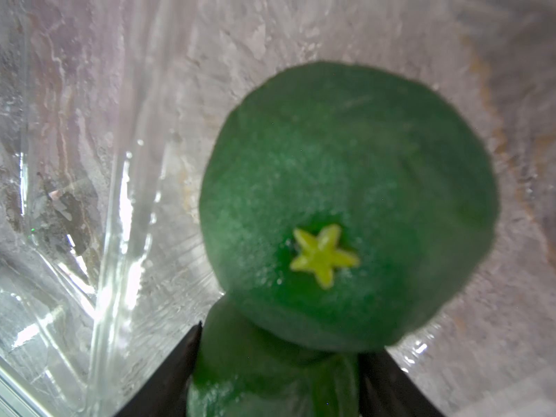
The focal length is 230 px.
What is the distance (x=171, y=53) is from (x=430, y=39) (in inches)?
3.87

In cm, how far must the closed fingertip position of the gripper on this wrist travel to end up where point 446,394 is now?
9.0

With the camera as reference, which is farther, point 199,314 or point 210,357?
point 199,314

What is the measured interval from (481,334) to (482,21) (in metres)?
0.11

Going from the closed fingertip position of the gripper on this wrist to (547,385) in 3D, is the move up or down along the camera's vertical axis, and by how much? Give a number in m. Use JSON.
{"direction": "down", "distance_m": 0.021}

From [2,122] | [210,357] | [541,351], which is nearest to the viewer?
[210,357]

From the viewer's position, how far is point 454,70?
7.9cm

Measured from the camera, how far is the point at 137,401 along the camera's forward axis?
0.06m

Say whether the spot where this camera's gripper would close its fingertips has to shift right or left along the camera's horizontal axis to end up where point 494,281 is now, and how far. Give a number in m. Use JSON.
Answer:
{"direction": "right", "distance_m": 0.087}

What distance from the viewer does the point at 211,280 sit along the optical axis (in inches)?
5.00

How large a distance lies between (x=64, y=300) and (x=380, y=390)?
0.20 m

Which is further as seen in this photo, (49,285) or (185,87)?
(49,285)

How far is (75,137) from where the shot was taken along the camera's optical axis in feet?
0.40

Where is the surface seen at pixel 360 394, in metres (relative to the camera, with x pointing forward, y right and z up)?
(0.076, 0.026, -0.055)

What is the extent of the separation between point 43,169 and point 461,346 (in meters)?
0.23

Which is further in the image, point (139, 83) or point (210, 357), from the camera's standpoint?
point (139, 83)

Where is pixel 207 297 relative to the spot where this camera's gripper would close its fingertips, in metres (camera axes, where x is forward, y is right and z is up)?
(0.035, -0.038, 0.003)

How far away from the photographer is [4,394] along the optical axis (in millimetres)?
220

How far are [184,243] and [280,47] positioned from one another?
0.10m

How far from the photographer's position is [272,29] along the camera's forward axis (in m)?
0.09

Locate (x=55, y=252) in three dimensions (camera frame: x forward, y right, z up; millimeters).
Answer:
(149, -144, -27)

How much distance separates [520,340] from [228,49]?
0.16m

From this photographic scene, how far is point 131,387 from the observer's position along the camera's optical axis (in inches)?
6.75

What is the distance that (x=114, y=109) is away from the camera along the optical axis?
0.11 metres

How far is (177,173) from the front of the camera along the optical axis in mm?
113

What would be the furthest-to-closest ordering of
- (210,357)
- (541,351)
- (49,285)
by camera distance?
(49,285) → (541,351) → (210,357)

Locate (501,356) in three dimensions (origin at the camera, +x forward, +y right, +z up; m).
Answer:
(0.103, 0.096, -0.059)
